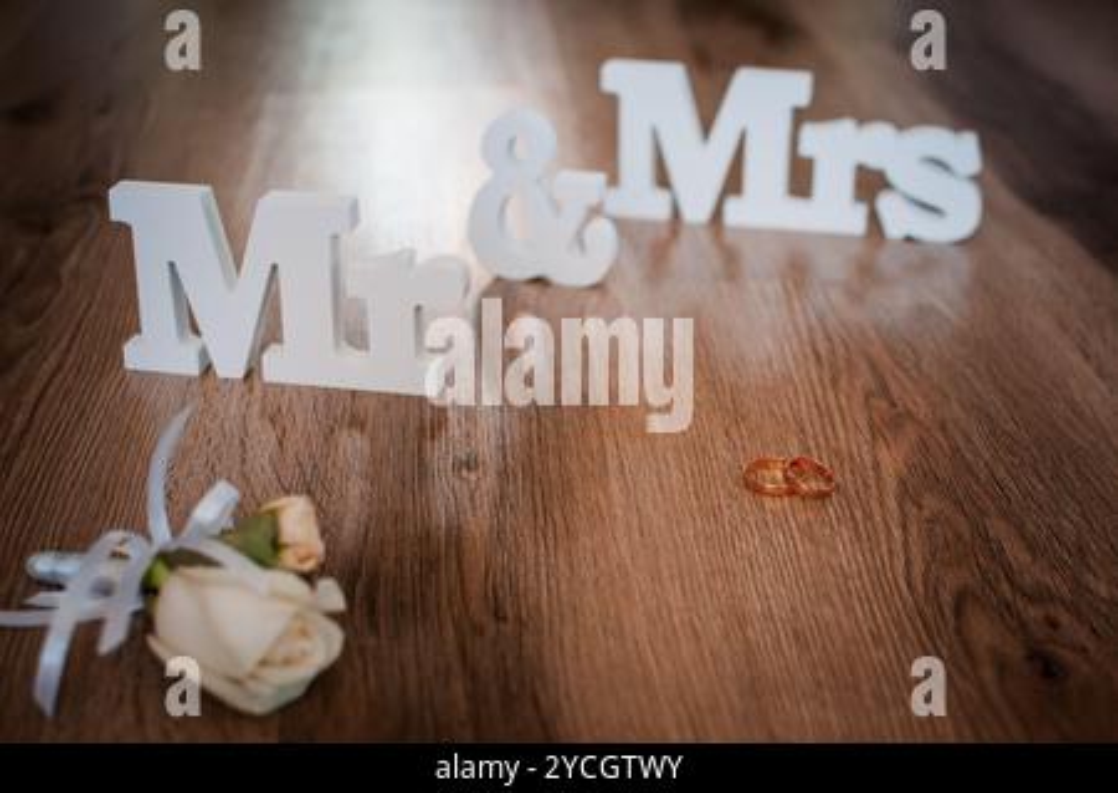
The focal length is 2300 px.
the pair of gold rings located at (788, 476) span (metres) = 0.039
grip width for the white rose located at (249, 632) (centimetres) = 5.1
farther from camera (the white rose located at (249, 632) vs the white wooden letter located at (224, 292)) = white wooden letter
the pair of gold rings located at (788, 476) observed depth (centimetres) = 99.4
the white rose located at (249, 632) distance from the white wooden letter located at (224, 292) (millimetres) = 267
